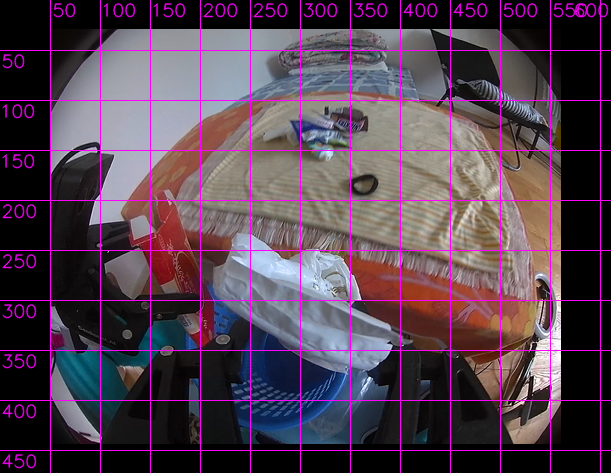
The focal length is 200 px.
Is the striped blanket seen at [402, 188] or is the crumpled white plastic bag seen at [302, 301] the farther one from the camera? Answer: striped blanket
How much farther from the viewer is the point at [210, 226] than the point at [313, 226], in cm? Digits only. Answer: 4.6
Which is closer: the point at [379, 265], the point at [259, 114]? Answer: point at [379, 265]
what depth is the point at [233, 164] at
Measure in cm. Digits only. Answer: 34.2
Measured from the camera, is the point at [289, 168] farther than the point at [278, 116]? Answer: No.
